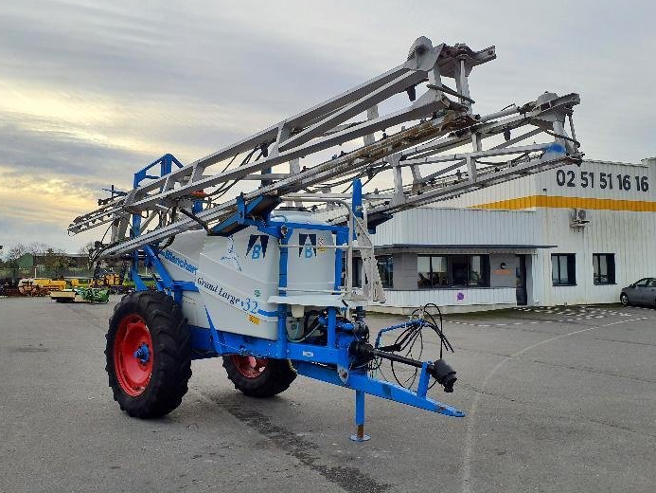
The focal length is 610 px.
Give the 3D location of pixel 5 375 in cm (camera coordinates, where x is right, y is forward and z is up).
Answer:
(-509, 955, -204)

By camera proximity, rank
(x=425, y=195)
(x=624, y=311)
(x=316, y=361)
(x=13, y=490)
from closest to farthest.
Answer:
(x=13, y=490), (x=316, y=361), (x=425, y=195), (x=624, y=311)

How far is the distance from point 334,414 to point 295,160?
3049mm

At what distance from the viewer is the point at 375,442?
235 inches

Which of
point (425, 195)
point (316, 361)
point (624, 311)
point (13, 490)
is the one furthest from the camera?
point (624, 311)

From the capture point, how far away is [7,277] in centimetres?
5556

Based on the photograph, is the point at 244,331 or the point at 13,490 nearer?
the point at 13,490

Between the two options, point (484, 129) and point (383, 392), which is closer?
point (383, 392)

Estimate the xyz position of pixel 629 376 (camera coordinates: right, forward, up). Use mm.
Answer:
(4838, 9726, -2085)

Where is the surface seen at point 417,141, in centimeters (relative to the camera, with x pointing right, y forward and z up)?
(75, 504, 87)

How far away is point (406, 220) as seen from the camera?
70.8ft

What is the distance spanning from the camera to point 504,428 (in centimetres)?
657

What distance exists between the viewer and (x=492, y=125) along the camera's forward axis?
20.9 ft

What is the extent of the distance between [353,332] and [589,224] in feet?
79.1

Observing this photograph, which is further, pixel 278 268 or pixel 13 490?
pixel 278 268

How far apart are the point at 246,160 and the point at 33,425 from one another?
3.66m

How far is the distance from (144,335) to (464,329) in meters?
11.6

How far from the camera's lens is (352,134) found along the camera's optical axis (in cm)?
507

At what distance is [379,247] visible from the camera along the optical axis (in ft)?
73.9

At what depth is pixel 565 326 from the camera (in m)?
18.0

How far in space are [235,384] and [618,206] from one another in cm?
2500

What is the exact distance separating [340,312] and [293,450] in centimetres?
139

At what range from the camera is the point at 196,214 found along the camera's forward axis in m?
6.88
